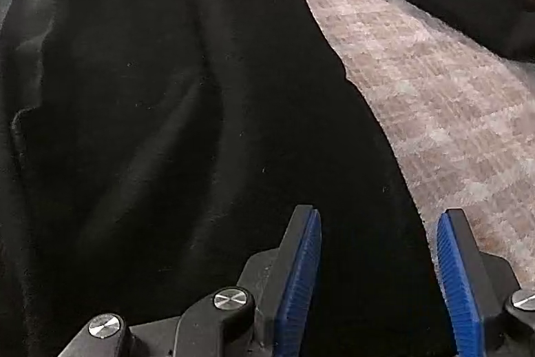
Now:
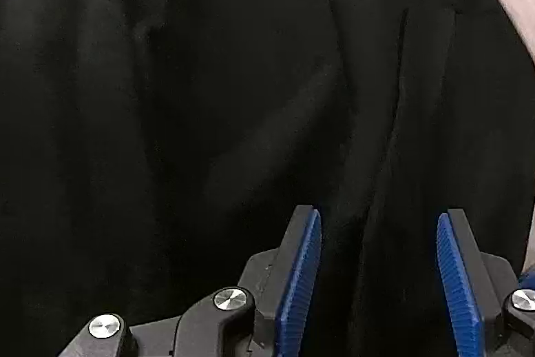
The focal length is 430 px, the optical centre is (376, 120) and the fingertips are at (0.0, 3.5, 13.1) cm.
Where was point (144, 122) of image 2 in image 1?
[23, 188]
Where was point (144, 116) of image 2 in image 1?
[23, 184]
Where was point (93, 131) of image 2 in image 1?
out of view
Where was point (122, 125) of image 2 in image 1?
[10, 196]
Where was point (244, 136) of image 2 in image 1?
[121, 172]
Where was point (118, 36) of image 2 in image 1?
out of view
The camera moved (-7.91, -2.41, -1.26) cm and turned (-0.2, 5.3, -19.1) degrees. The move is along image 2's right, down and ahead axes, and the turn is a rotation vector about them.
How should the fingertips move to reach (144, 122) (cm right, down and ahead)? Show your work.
Same point in image 1: (23, 188)
Lens distortion: too large to triangulate
Estimated depth ≈ 13.2 cm
Right of the camera ≈ -8.0 cm
Down from the camera ≈ 0.1 cm
Offset = (right, down, depth) - fingertips = (-8.0, 0.1, 13.2) - (0.0, 3.5, 13.1) = (-8.0, -3.4, 0.1) cm
Between the fingers? no
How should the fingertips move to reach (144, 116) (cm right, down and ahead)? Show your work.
Same point in image 1: (23, 184)
Lens distortion: too large to triangulate
Estimated depth ≈ 13.3 cm
Right of the camera ≈ -8.0 cm
Down from the camera ≈ -0.1 cm
Offset = (right, down, depth) - fingertips = (-8.0, -0.1, 13.3) - (0.0, 3.5, 13.1) = (-8.0, -3.6, 0.2) cm
Between the fingers? no
